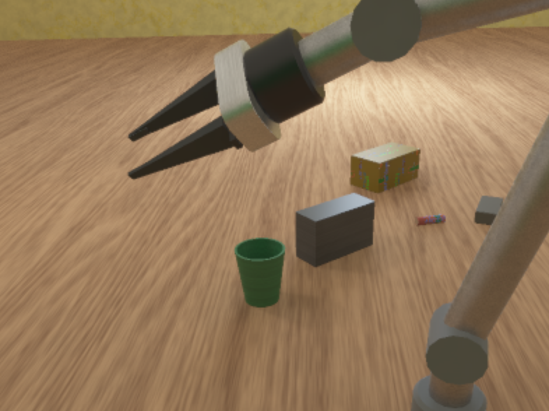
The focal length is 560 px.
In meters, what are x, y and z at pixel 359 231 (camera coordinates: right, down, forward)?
(0.133, 0.041, 0.868)

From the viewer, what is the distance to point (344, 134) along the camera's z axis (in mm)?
1503

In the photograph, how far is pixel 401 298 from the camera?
0.746 meters

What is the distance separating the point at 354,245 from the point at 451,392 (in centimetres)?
39.0

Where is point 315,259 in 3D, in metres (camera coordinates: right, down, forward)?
(0.061, 0.080, 0.829)

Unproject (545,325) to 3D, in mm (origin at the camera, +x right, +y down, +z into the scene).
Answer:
(334, 147, 679)

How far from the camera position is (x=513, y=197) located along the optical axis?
428 millimetres

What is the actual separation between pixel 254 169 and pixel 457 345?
2.760ft

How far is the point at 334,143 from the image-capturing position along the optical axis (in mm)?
1434

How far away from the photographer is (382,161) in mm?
1089

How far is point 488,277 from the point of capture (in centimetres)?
44.8

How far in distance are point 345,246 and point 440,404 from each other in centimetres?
37.5

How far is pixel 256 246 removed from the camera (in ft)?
2.490

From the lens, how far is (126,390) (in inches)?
23.23

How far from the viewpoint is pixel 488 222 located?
0.952 metres
